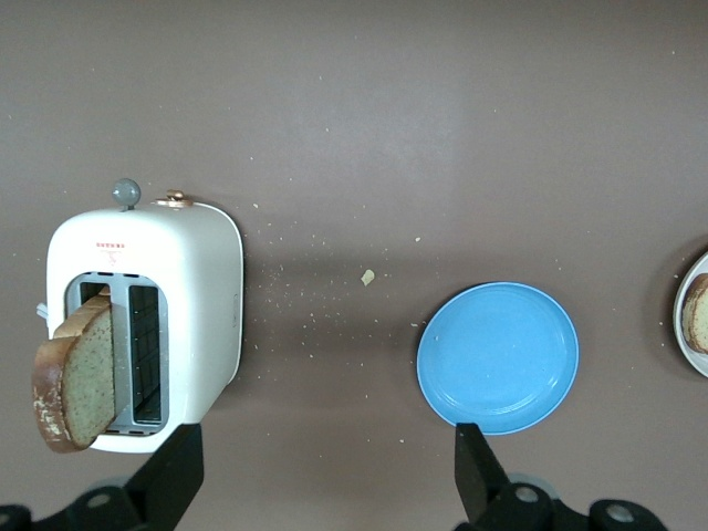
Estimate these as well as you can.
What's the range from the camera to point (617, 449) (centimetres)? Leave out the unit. 56.7
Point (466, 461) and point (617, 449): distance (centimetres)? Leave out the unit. 56.4
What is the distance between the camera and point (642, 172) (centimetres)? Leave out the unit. 50.0
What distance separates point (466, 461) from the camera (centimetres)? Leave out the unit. 13.4
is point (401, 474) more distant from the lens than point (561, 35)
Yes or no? yes
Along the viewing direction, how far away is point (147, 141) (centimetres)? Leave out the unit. 49.0
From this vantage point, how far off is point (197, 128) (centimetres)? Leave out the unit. 48.8
